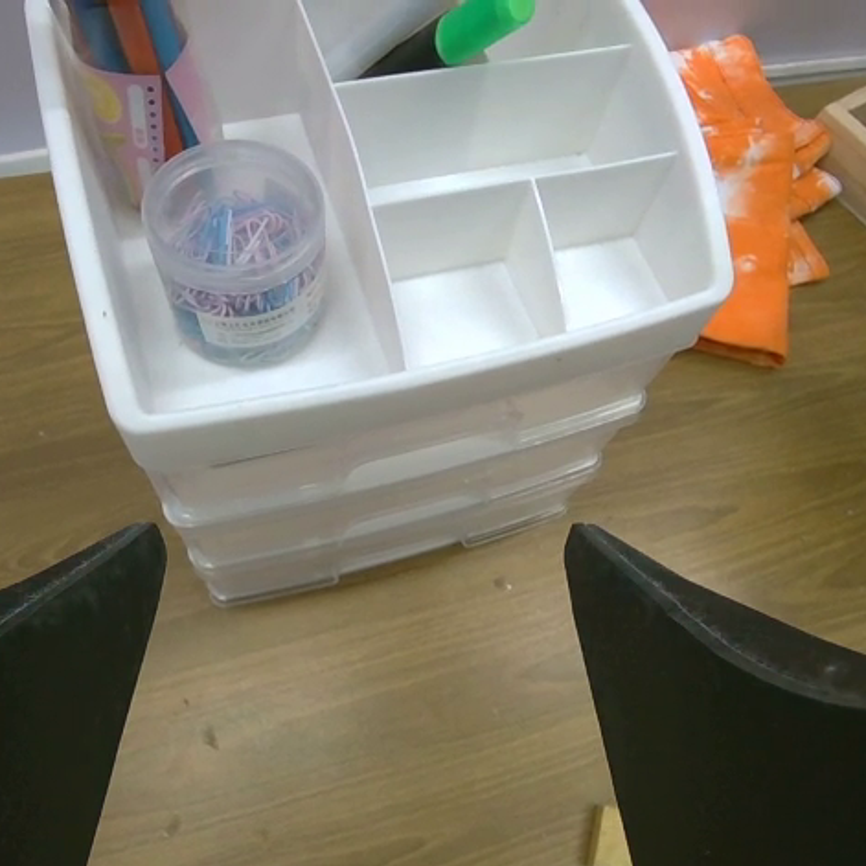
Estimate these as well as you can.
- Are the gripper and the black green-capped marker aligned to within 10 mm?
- no
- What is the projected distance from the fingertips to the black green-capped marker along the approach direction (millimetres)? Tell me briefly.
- Around 207 mm forward.
